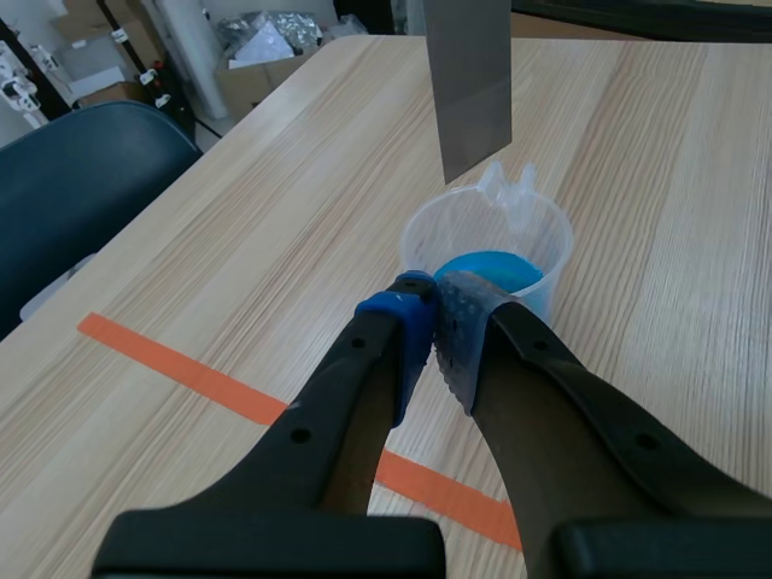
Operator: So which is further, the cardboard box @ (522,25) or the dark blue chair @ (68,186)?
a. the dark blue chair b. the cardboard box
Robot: b
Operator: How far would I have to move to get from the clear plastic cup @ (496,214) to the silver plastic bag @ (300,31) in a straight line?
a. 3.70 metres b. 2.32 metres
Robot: b
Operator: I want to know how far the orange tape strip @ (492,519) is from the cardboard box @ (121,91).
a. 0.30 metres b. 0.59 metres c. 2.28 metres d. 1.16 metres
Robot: c
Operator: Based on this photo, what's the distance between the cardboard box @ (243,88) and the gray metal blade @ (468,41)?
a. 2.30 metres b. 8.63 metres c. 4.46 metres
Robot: a
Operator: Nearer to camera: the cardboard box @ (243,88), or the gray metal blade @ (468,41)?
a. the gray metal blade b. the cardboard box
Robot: a
